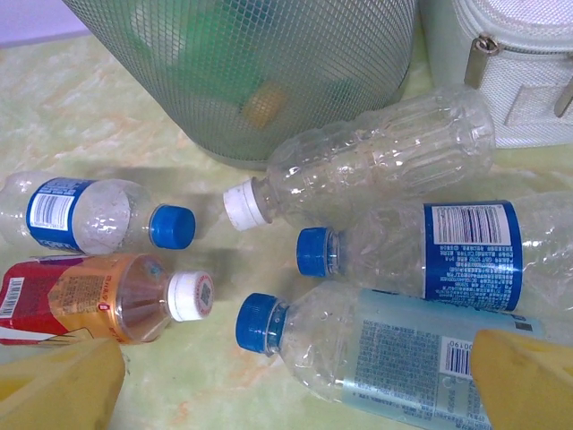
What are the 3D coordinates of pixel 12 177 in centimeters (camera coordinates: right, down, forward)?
(-21.2, -2.9, 26.4)

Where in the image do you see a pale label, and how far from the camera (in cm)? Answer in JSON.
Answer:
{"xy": [385, 350], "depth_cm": 15.2}

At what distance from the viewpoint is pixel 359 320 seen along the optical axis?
16.2cm

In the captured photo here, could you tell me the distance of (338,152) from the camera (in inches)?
7.94

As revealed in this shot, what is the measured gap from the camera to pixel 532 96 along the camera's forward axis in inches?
7.55

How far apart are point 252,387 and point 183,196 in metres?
0.158

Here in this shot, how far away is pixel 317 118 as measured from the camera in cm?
22.7

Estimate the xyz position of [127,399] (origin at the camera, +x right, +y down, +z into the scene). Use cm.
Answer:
(-10.7, 12.1, 22.8)

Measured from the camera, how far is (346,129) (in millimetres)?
207

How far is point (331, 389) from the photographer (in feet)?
0.509

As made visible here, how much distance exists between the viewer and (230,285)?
0.245 m

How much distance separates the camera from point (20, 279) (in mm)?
218

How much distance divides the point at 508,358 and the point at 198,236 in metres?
0.227

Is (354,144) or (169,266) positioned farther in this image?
(169,266)

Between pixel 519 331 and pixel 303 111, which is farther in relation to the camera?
pixel 303 111

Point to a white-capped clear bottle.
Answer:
(376, 161)

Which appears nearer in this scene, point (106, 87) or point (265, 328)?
point (265, 328)

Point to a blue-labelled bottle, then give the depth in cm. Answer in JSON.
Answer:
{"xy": [448, 252], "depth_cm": 16.5}

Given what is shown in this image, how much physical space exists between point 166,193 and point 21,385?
237 millimetres

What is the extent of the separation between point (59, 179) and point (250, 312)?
18.4 cm
